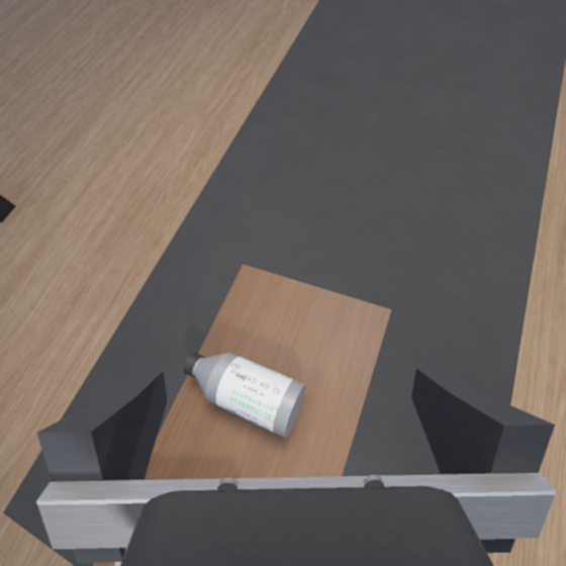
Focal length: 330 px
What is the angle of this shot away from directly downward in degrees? 27 degrees
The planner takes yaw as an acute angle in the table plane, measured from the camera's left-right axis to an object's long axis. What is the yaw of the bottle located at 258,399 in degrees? 23 degrees
